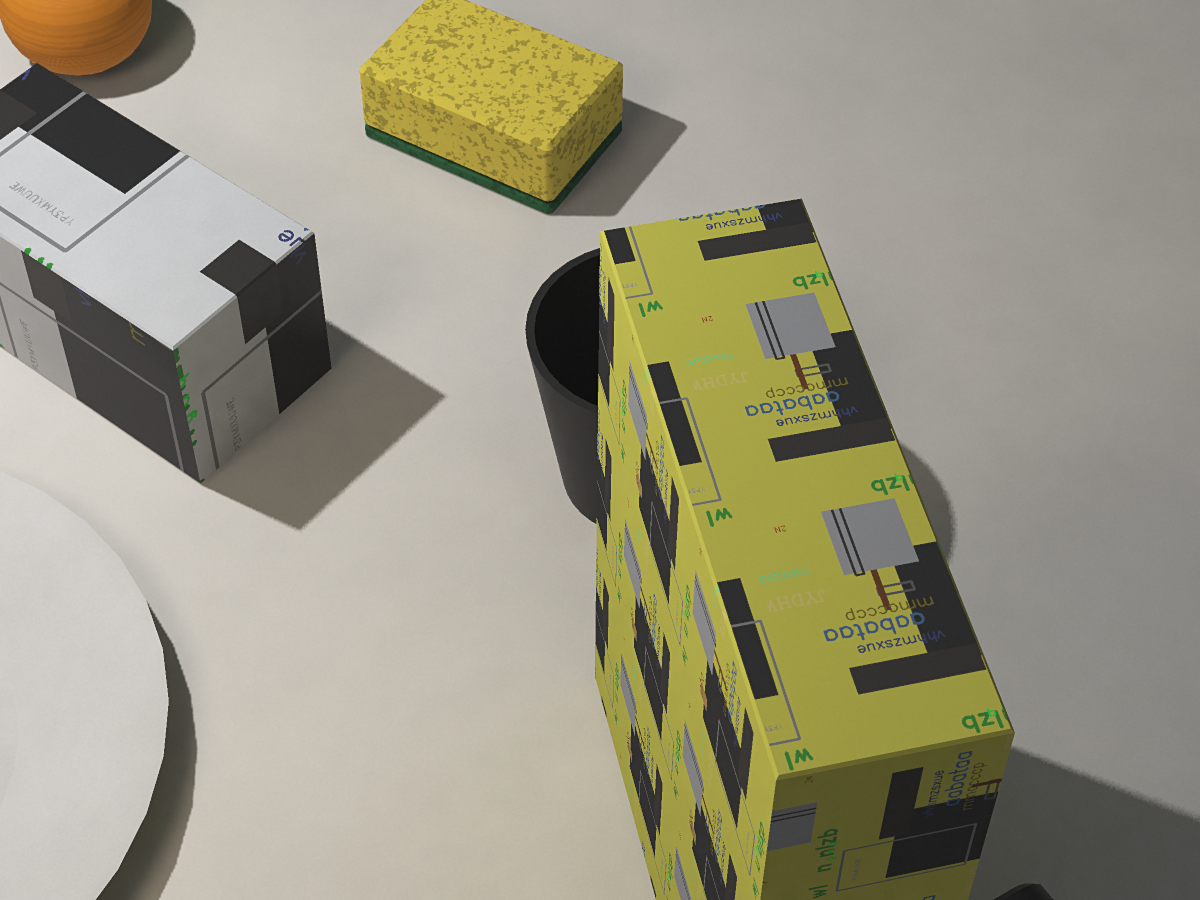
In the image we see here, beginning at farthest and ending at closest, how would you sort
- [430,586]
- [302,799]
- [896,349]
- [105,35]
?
[105,35]
[896,349]
[430,586]
[302,799]

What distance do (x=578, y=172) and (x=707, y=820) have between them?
1.236ft

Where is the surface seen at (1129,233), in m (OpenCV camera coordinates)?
(0.207, -0.085, 0.908)

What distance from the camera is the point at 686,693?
60.3cm

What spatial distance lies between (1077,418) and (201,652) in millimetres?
326

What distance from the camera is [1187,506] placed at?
825 millimetres

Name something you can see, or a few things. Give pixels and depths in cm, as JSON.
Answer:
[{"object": "sponge", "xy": [493, 101], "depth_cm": 89.8}]

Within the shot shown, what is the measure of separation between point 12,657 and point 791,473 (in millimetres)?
330

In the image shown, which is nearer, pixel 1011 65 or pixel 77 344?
pixel 77 344

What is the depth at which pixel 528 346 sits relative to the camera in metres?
0.767

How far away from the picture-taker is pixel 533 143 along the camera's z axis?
0.886 m

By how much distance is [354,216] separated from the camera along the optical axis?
2.988 feet

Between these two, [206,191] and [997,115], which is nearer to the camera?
[206,191]

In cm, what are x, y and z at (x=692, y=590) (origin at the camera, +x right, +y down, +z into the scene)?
(2.3, 3.4, 56.8)

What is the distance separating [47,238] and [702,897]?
336 millimetres

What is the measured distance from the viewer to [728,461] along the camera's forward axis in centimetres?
56.2

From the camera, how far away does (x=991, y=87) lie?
3.148 feet

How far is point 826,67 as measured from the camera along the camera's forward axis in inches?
38.04
